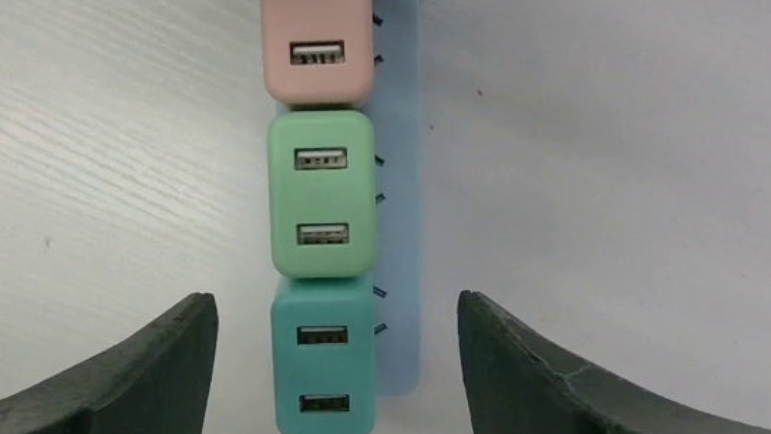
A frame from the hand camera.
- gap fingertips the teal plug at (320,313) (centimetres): 0.4
